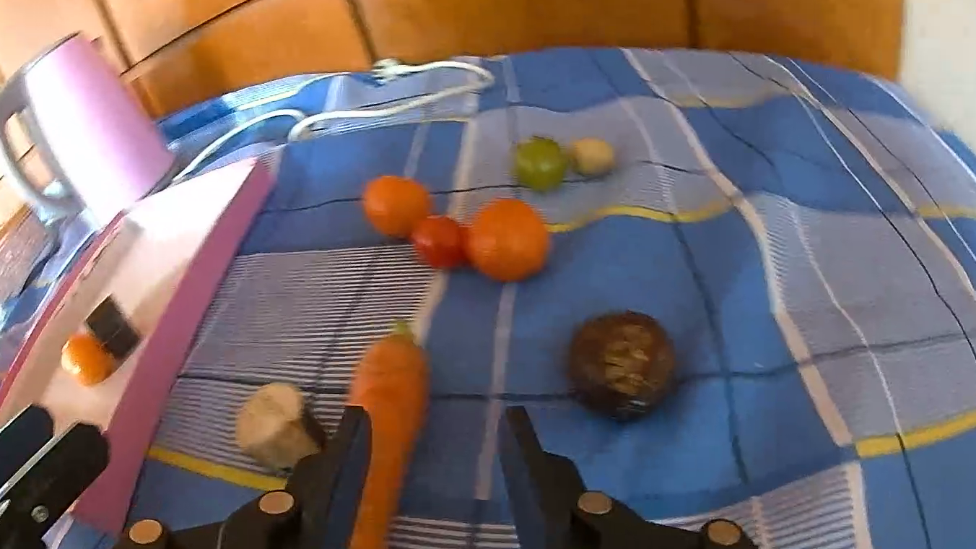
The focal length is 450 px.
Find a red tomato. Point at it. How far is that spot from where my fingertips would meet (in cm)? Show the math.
Where the fingertips would meet: at (437, 422), depth ≈ 12.9 cm
Red tomato: at (440, 241), depth ≈ 22.0 cm
Ahead = object depth - fingertip depth = 22.0 - 12.9 = 9.1 cm
Right of the fingertips ≈ 0.2 cm
Down from the fingertips ≈ -6.5 cm
Distance = √(ahead² + right² + down²) = √(9.1² + 0.2² + (-6.5)²) = 11.2 cm
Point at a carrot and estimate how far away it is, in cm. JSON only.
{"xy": [391, 431], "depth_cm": 14.4}
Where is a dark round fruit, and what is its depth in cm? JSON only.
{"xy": [622, 366], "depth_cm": 13.9}
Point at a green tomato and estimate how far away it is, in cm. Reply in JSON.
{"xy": [541, 164], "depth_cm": 24.8}
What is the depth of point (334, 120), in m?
0.39
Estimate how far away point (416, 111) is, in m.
0.37
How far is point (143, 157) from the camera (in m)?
0.42
